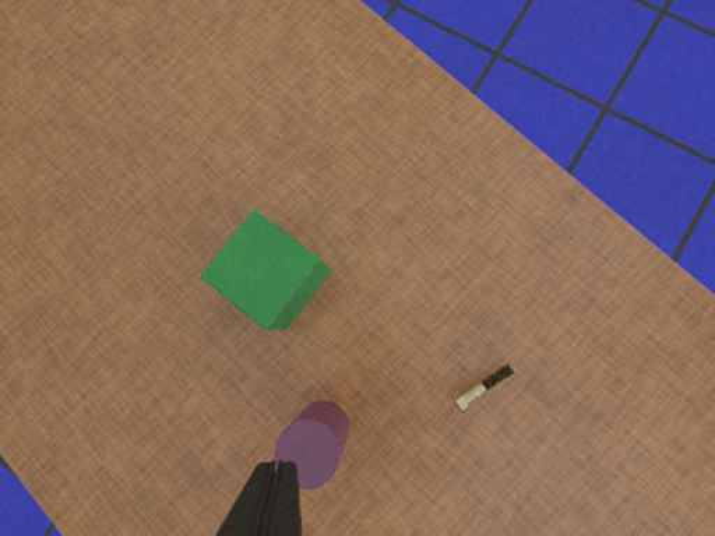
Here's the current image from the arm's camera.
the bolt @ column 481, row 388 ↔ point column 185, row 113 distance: 19.0 cm
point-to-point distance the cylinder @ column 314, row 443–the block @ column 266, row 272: 6.3 cm
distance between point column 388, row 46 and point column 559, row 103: 8.6 cm
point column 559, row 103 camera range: 18.9 cm
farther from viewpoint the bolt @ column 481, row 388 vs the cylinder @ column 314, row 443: the bolt
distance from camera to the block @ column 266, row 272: 15.3 cm
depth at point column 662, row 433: 16.6 cm
